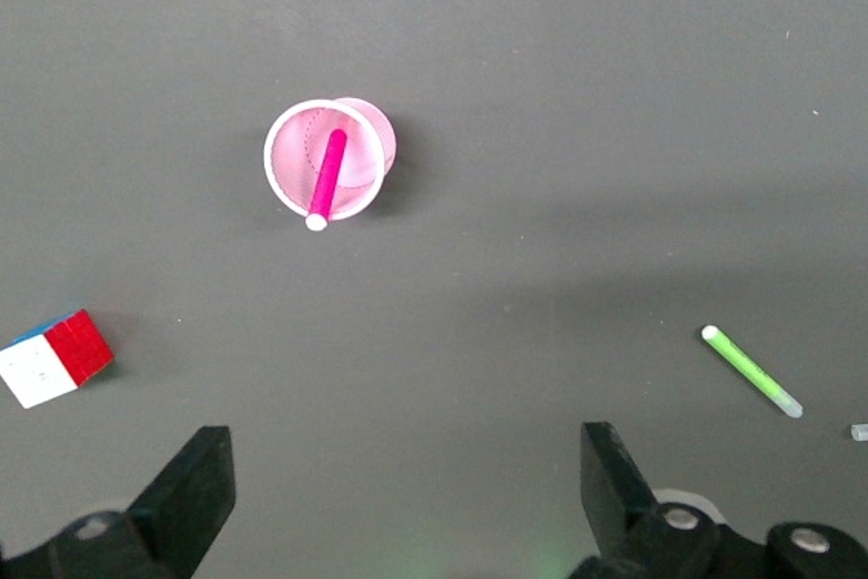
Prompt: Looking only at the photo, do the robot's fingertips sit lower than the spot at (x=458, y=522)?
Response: No.

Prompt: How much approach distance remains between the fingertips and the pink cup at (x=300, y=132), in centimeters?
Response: About 33.0 cm, forward only.

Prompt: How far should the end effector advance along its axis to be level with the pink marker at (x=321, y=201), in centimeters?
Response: About 26.3 cm along the axis.

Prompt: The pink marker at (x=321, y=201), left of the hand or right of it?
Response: Easy: left.

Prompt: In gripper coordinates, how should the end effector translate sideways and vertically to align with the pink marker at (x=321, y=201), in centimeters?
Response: The gripper should go 7.9 cm left and 6.5 cm up.

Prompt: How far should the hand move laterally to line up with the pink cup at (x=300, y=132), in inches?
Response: Looks like 4.3 in left.

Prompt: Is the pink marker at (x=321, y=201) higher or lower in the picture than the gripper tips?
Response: The pink marker at (x=321, y=201) is higher in the picture.

